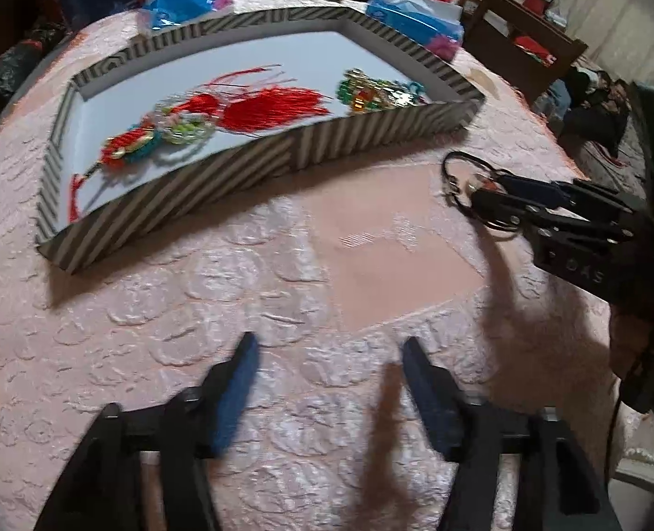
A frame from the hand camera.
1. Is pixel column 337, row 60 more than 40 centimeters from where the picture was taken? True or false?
False
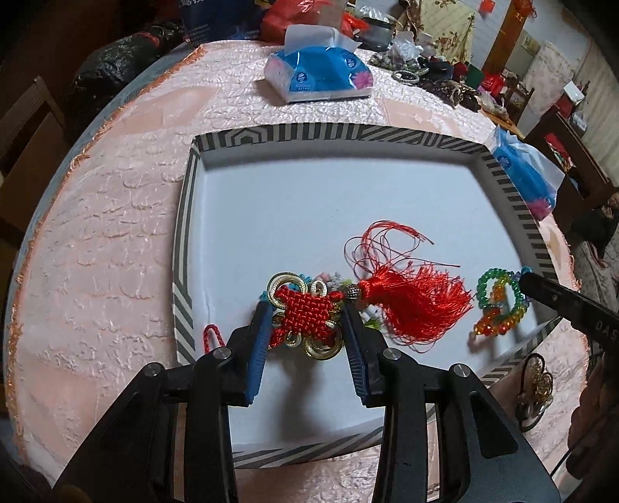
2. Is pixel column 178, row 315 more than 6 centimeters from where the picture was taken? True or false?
True
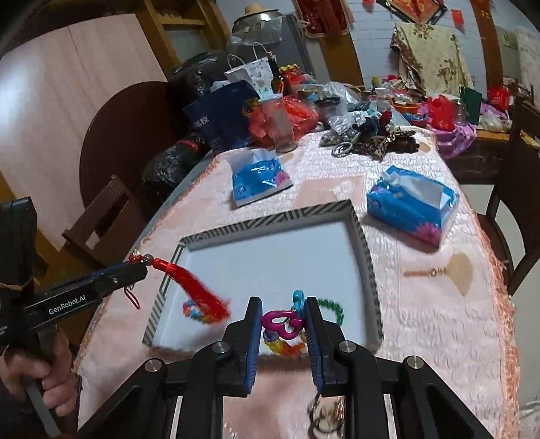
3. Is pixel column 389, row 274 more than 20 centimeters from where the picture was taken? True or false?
True
